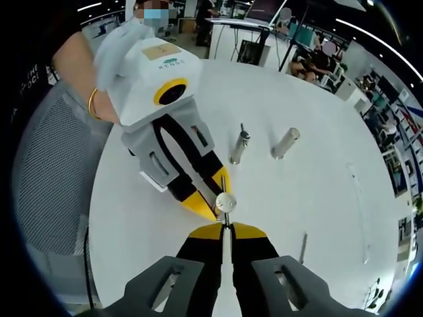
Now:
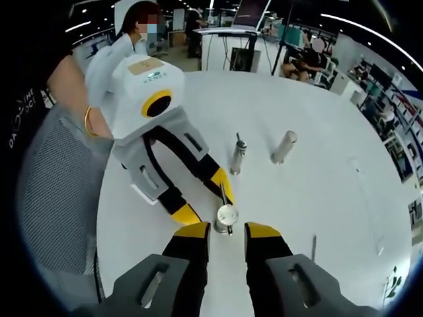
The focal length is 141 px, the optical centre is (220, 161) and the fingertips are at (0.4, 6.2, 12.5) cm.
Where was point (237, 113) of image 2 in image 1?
[243, 104]
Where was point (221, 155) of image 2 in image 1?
[223, 144]
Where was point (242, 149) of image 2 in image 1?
[245, 140]
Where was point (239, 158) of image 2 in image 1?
[241, 148]
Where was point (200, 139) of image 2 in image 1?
[207, 134]
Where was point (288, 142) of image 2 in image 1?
[290, 139]
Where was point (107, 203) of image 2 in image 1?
[104, 185]
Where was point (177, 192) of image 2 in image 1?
[188, 179]
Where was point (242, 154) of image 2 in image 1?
[244, 145]
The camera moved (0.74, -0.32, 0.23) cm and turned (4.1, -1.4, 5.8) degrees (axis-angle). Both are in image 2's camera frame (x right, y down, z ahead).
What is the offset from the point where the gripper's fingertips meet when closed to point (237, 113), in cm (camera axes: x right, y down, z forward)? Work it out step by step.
In image 1: (243, 104)
Lens distortion: small
With the camera's turn undone = (243, 104) rotated by (-4.1, 1.4, -5.8) degrees = (241, 113)
Shift in x = 241 - 237 = 4 px, too small to triangulate
Depth by eye ≈ 30.8 cm
Right of the camera ≈ 4.0 cm
Down from the camera ≈ -11.0 cm
Offset = (right, down, depth) - fingertips = (4.0, -11.0, 30.8) - (0.4, 6.2, 12.5) = (3.6, -17.2, 18.3) cm
Between the fingers? no
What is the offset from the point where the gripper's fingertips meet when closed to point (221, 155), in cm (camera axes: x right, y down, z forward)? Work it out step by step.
In image 1: (223, 144)
Lens distortion: small
With the camera's turn undone = (223, 144) rotated by (-4.1, 1.4, -5.8) degrees = (225, 154)
Shift in x = 225 - 221 = 4 px, too small to triangulate
Depth by eye ≈ 23.8 cm
Right of the camera = (x - centre x) * depth / focal length = (221 - 220) * 23.8 / 141 = 0.2 cm
Down from the camera = (y - centre y) * depth / focal length = (155 - 161) * 23.8 / 141 = -1.0 cm
Offset = (right, down, depth) - fingertips = (0.2, -1.0, 23.8) - (0.4, 6.2, 12.5) = (-0.2, -7.2, 11.3) cm
Between the fingers? no
